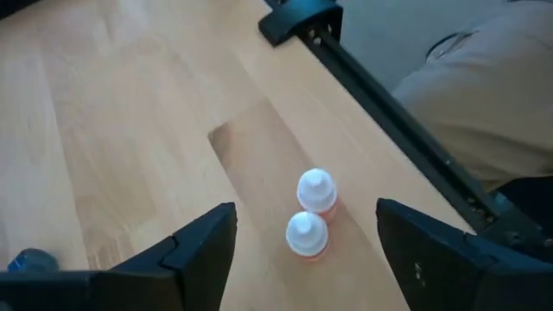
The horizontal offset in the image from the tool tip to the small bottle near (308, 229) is 0.1 centimetres right.
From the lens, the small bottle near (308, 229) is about 10.6 centimetres away.
